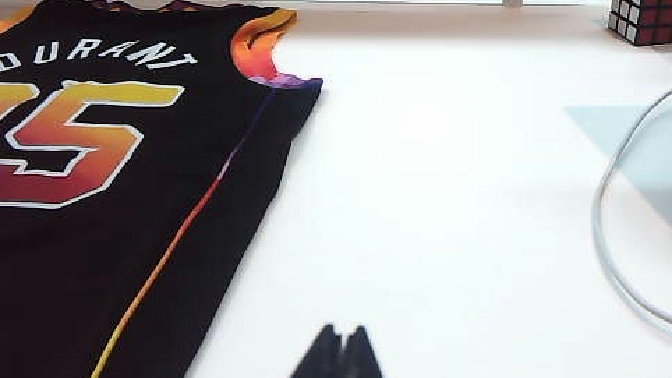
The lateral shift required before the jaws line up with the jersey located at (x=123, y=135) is 21 centimeters to the left.
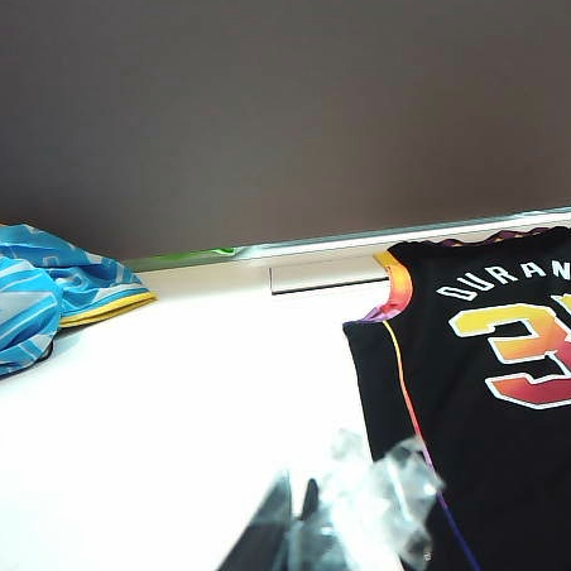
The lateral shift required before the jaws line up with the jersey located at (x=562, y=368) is 18 centimeters to the right.
